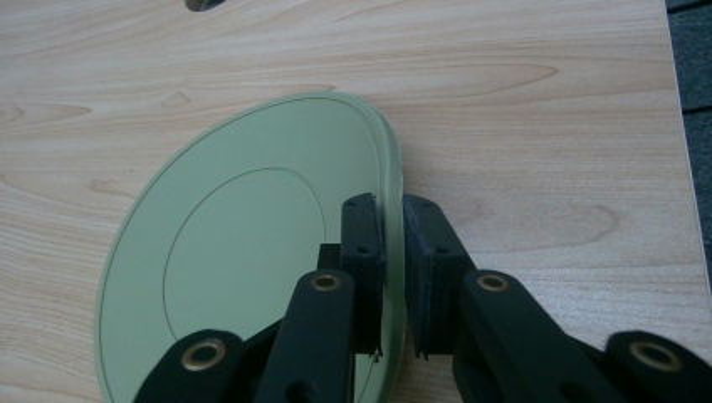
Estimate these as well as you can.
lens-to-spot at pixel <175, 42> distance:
24.0 cm
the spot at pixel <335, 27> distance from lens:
19.8 cm
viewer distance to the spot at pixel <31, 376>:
17.0 cm
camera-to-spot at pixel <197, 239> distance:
16.4 cm
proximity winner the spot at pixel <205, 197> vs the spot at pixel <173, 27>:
the spot at pixel <205, 197>
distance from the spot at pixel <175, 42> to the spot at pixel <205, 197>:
13.3 cm
